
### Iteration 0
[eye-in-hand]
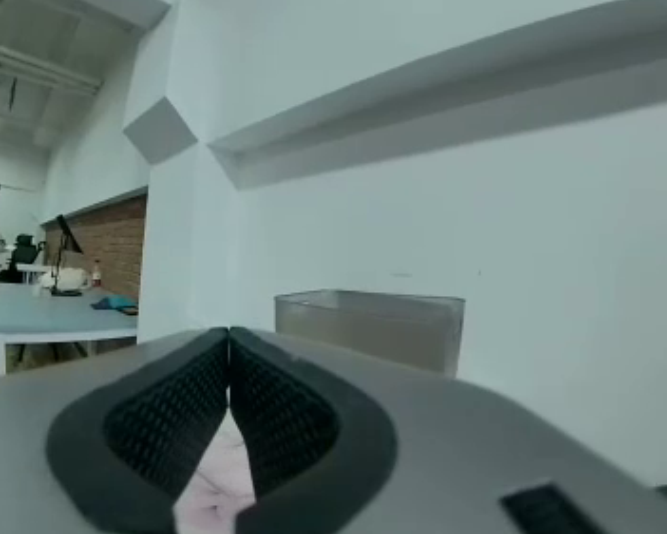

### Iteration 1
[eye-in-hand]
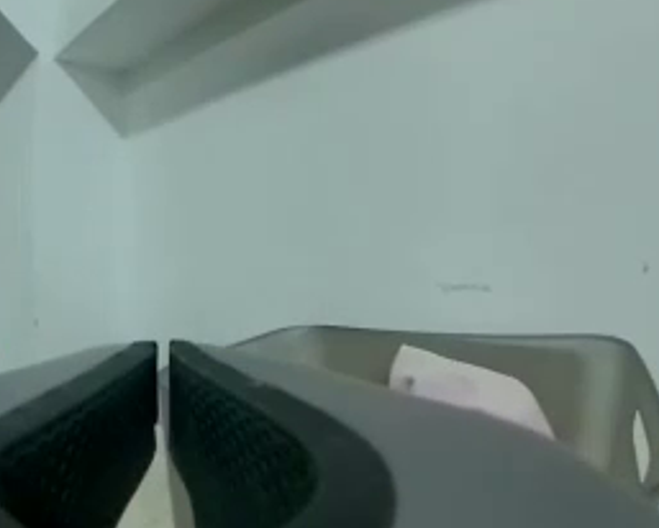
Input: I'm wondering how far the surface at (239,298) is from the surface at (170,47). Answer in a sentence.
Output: A string stretched from the surface at (170,47) to the surface at (239,298) would measure 0.45 metres.
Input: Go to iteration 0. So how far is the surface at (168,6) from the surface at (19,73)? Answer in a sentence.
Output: The 3D distance between the surface at (168,6) and the surface at (19,73) comes to 2.36 metres.
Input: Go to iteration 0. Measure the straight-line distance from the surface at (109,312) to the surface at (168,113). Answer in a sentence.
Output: The actual distance between the surface at (109,312) and the surface at (168,113) is close to 1.00 metres.
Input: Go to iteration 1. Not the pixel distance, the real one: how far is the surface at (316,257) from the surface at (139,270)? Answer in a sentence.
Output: A straight line from the surface at (316,257) to the surface at (139,270) would be 0.36 metres long.
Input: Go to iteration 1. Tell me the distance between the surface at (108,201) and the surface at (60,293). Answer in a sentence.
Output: The actual distance between the surface at (108,201) and the surface at (60,293) is close to 0.20 metres.
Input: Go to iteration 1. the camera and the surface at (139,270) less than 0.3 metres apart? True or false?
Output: false
